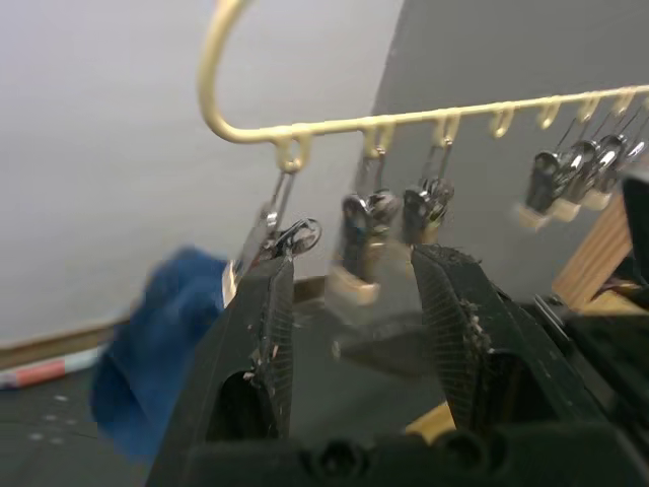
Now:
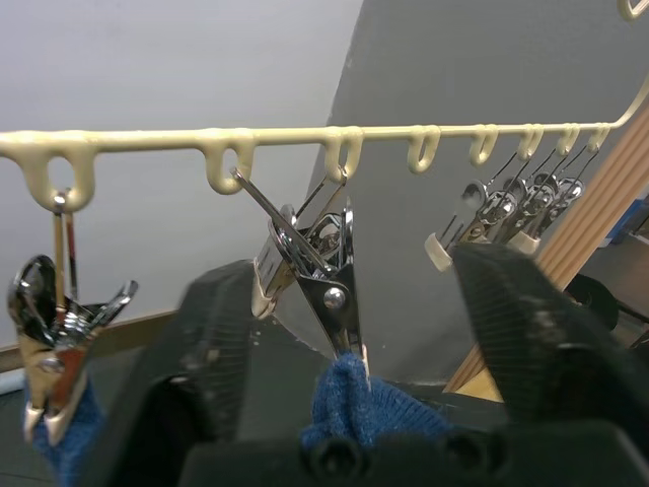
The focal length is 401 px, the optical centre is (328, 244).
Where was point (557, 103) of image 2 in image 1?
[605, 85]
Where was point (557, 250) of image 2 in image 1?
[605, 227]
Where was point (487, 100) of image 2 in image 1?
[532, 85]
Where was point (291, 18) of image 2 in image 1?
[338, 15]
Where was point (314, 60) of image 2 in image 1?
[359, 53]
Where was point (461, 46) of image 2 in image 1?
[506, 32]
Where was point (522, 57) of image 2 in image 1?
[569, 40]
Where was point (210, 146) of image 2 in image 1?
[336, 132]
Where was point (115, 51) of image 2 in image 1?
[179, 55]
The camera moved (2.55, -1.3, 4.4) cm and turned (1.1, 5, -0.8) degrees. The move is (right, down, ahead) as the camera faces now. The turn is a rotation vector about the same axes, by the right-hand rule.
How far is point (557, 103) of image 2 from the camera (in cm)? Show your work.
Match in image 1: (605, 85)
Lens distortion: small
With the camera's turn undone = (605, 85) rotated by (-1.1, -5, 0.8) degrees = (556, 105)
Parallax in y = 105 - 103 = 2 px, too small to triangulate
Depth: about 56.9 cm
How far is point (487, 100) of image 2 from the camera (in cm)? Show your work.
Match in image 1: (532, 85)
Lens distortion: small
With the camera's turn undone = (532, 85) rotated by (-1.1, -5, 0.8) degrees = (490, 102)
Parallax in x = 490 - 487 = 3 px, too small to triangulate
Depth: about 63.8 cm
